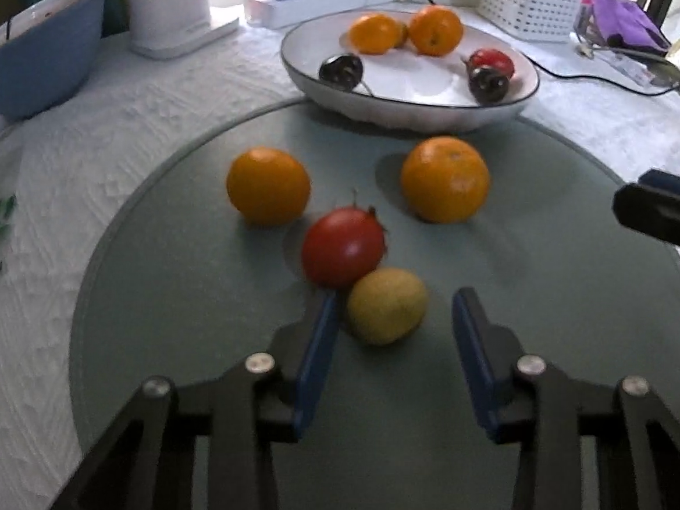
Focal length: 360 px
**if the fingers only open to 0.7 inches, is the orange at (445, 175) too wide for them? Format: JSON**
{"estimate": true}

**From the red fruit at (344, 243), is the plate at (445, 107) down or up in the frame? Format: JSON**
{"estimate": "up"}

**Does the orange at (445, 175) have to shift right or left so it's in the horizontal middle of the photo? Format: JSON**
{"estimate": "left"}

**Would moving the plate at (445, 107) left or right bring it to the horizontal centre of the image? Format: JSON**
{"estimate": "left"}

